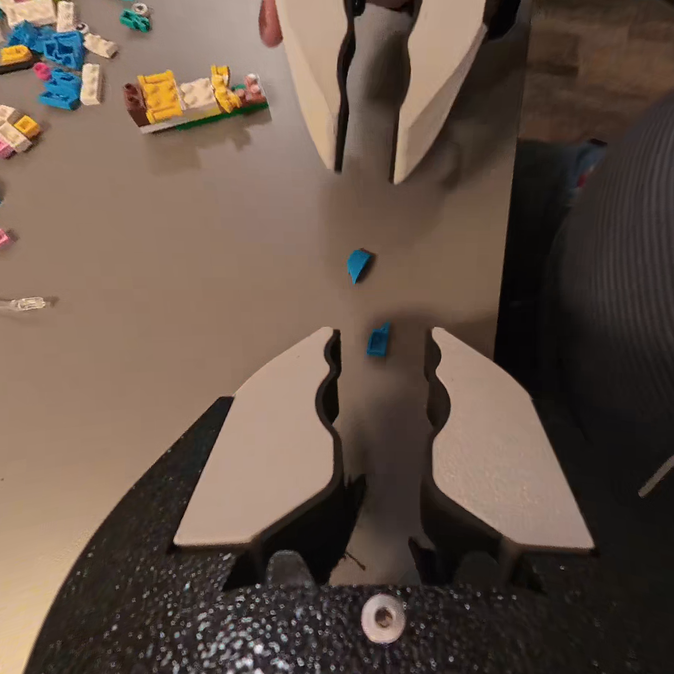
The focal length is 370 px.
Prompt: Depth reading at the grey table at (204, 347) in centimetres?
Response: 16.9 cm.

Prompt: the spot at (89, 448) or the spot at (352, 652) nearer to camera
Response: The spot at (352, 652).

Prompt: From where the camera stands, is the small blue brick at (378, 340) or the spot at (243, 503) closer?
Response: The spot at (243, 503).

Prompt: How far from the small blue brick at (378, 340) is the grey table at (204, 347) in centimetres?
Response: 7.5 cm.

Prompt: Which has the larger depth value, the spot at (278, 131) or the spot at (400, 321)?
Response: The spot at (278, 131).

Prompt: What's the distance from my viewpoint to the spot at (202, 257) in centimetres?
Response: 18.4 cm.

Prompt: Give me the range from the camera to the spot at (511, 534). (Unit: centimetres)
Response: 5.8 cm.

